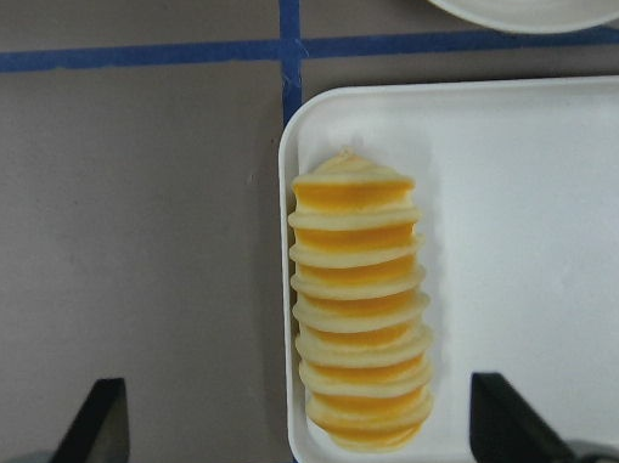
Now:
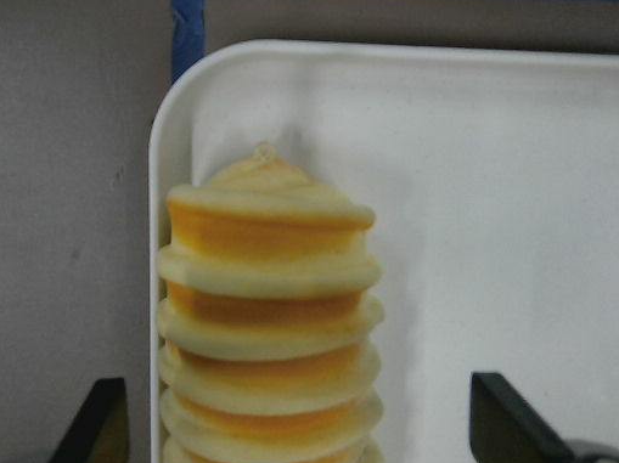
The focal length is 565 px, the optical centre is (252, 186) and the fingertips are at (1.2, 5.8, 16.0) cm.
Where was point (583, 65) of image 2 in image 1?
[521, 86]
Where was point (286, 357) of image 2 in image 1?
[376, 262]
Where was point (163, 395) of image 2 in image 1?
[296, 306]
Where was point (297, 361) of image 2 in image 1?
[382, 265]
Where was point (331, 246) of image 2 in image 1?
[394, 198]
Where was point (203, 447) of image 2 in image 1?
[330, 326]
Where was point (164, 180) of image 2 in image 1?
[287, 174]
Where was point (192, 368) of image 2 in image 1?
[320, 278]
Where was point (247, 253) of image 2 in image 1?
[349, 206]
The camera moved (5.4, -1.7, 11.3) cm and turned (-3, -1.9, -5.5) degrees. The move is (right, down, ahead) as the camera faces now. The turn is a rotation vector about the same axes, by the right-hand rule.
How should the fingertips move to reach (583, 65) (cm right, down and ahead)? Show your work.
In image 1: (521, 86)
Lens distortion: small
With the camera's turn undone = (521, 86) rotated by (3, 1.9, 5.5) degrees = (557, 81)
Shift in x = 557 − 583 = -26 px
Pixels from centre = 557 − 252 = 305 px
Depth = (focal length × move right − pixels from centre × move ahead) ÷ shift = (565 × 5.4 − 305 × 11.3) ÷ (-26) = (3051 − 3446.5) ÷ (-26) = -395.5 ÷ (-26) = 15.2 cm
Right of the camera = (x − centre x) × depth ÷ focal length = (583 − 252) × 15.2 ÷ 565 = 8.9 cm
Down from the camera = (y − centre y) × depth ÷ focal length = (65 − 186) × 15.2 ÷ 565 = -3.3 cm
Offset = (right, down, depth) − fingertips = (8.9, -3.3, 15.2) − (1.2, 5.8, 16.0) = (7.7, -9.1, -0.8) cm
Would closing now pinch that exact spot? no
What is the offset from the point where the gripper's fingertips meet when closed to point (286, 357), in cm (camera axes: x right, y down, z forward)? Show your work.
In image 1: (376, 262)
Lens distortion: small
With the camera's turn undone = (376, 262) rotated by (3, 1.9, 5.5) degrees = (388, 245)
Shift in y = 245 − 357 = -112 px
Pixels from centre = 245 − 186 = 59 px
Depth = (focal length × move down − pixels from centre × move ahead) ÷ shift = (565 × (-1.7) − 59 × 11.3) ÷ (-112) = (-960.5 − 666.7) ÷ (-112) = -1627.2 ÷ (-112) = 14.5 cm
Right of the camera = (x − centre x) × depth ÷ focal length = (286 − 252) × 14.5 ÷ 565 = 0.9 cm
Down from the camera = (y − centre y) × depth ÷ focal length = (357 − 186) × 14.5 ÷ 565 = 4.4 cm
Offset = (right, down, depth) − fingertips = (0.9, 4.4, 14.5) − (1.2, 5.8, 16.0) = (-0.3, -1.4, -1.5) cm
Would closing now pinch that exact spot? maybe
